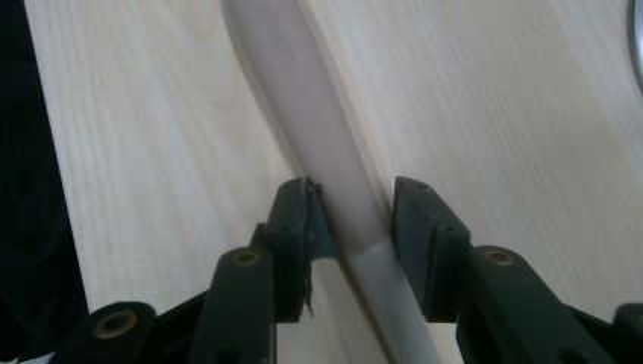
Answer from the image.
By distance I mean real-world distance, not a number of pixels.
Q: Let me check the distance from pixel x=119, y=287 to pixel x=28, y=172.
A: I'd say 16.8 cm.
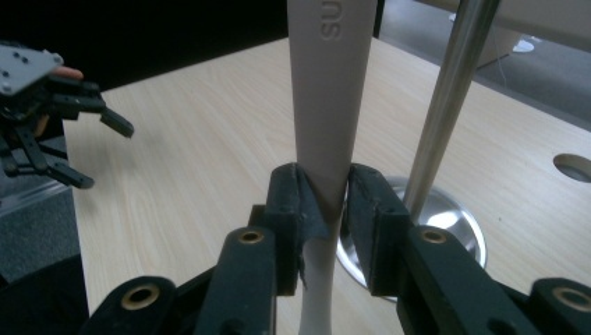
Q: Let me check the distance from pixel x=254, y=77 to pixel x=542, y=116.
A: I'd say 44.7 cm.
